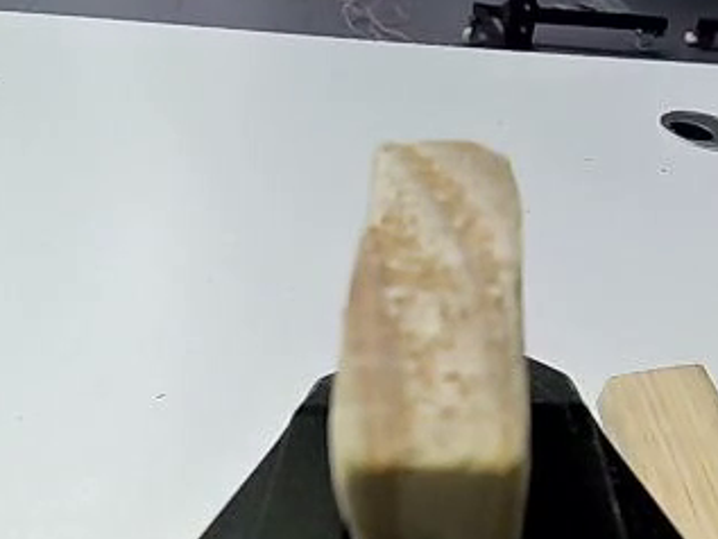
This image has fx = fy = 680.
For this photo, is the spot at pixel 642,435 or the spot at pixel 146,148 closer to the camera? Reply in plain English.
Between the spot at pixel 642,435 and the spot at pixel 146,148, the one closer to the camera is the spot at pixel 642,435.

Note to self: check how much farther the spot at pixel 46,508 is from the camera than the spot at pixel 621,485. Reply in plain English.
Along the viewing axis, the spot at pixel 46,508 lies beyond the spot at pixel 621,485 by 13 cm.

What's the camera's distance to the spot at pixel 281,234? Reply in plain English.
The camera is separated from the spot at pixel 281,234 by 31 cm.

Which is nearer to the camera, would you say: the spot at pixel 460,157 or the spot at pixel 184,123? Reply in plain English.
Between the spot at pixel 460,157 and the spot at pixel 184,123, the one more in the foreground is the spot at pixel 460,157.

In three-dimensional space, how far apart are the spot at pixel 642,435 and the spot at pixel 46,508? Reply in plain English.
Between the spot at pixel 642,435 and the spot at pixel 46,508, the distance is 17 cm.

